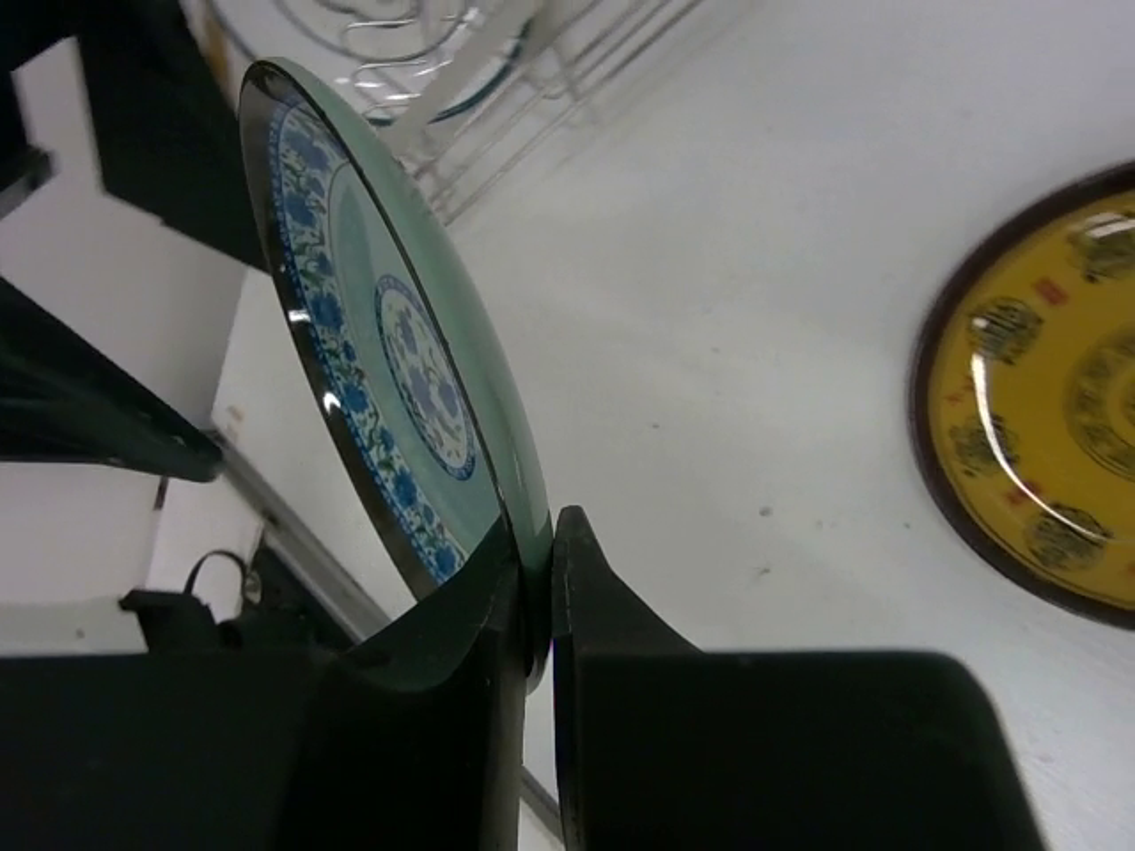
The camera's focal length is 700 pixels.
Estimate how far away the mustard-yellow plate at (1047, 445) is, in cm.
23.8
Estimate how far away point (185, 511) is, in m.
0.694
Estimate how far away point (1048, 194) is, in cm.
24.6
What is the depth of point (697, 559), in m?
0.334
